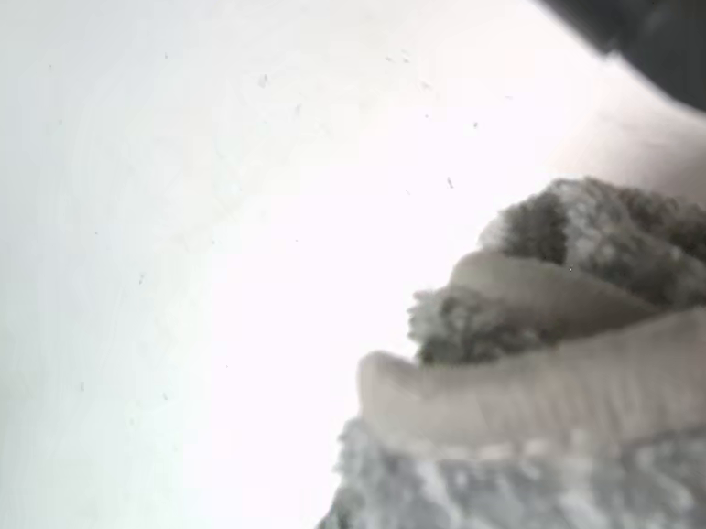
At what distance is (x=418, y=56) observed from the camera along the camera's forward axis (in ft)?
0.464

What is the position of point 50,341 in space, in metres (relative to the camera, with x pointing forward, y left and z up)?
(0.261, 0.101, -0.024)

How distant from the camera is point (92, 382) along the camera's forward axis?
0.236 metres

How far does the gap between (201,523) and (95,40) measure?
17.9 cm

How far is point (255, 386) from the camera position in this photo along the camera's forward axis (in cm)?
17.3

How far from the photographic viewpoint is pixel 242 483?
0.173 meters

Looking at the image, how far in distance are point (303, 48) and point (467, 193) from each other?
0.072 m

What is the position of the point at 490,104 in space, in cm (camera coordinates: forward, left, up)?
(12.4, -2.9, 3.1)

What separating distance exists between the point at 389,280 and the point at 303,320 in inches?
1.17

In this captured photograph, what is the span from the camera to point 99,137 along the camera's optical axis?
257 mm

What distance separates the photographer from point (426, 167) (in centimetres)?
13.6

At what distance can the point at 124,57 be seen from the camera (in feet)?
0.824

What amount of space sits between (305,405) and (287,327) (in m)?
0.019

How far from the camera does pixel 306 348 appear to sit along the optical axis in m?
0.160

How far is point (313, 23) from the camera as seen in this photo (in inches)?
6.75

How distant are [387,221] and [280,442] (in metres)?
0.058

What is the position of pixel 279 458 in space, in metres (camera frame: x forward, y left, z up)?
(0.163, 0.015, -0.043)

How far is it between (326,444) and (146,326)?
8.7 centimetres
